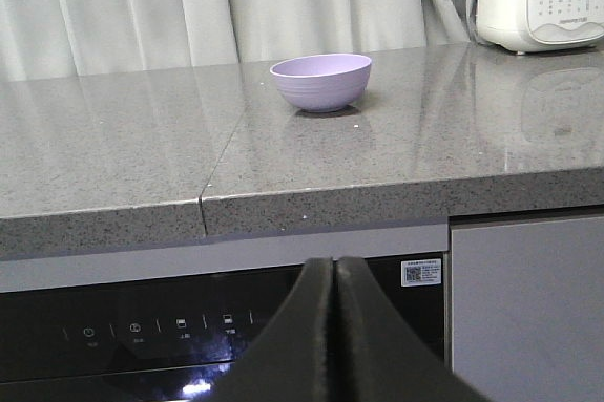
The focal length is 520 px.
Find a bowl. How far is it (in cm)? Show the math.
Pixel: (318, 83)
Edge pixels: (275, 82), (367, 82)
Span in pixels = 367 - 275 = 92 px
True span ≈ 11.4 cm
Depth = focal length * true span / span in pixels = 520 * 11.4 / 92 = 64.4 cm
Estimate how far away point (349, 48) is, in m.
1.06
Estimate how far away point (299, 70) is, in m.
0.73
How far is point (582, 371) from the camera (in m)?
0.57
